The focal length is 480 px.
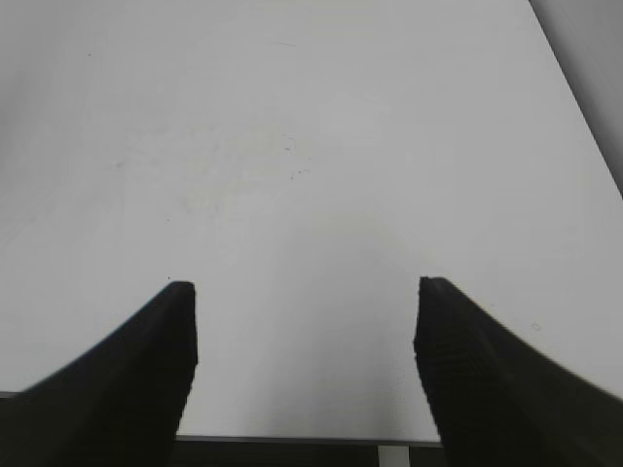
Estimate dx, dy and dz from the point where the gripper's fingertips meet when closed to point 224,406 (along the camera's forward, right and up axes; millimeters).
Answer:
(216, -61, -108)

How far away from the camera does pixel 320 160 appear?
1.562ft

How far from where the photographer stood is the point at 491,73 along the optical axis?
0.563m

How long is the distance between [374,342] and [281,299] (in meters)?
0.080

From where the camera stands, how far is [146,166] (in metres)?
0.463

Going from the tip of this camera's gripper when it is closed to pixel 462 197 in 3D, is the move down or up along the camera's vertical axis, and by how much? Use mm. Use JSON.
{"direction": "up", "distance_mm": 43}

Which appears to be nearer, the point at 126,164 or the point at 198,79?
the point at 126,164

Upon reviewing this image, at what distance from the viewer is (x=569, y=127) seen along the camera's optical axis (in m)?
0.512

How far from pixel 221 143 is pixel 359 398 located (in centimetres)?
28.0

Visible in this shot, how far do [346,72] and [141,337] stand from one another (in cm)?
51.0

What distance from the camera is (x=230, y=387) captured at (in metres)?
0.344

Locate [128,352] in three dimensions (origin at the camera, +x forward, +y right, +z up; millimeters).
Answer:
(84, -33, -24)

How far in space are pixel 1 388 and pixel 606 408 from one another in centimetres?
38.9

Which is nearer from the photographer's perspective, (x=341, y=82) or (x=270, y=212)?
(x=270, y=212)

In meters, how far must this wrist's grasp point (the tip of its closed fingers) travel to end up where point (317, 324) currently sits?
0.259

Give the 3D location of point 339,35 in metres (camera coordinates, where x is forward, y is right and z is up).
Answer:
(0.600, 0.032, 0.226)

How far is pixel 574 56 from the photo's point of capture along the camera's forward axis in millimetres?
581

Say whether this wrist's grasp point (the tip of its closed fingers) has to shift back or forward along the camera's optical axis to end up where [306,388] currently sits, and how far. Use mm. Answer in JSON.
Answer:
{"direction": "forward", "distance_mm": 224}

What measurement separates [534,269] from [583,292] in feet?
0.133

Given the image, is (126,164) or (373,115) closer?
(126,164)

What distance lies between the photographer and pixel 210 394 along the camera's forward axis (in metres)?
0.341

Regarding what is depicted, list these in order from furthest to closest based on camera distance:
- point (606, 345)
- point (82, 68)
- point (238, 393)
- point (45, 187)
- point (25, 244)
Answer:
point (82, 68) → point (45, 187) → point (25, 244) → point (606, 345) → point (238, 393)

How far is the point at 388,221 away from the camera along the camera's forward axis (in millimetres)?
433

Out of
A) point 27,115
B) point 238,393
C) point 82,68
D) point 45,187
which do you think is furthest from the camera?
point 82,68

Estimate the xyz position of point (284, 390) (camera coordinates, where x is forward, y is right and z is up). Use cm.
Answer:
(34.4, -2.1, -12.5)

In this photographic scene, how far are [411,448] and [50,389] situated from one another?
31.8 cm

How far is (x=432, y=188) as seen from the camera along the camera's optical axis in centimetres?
45.8
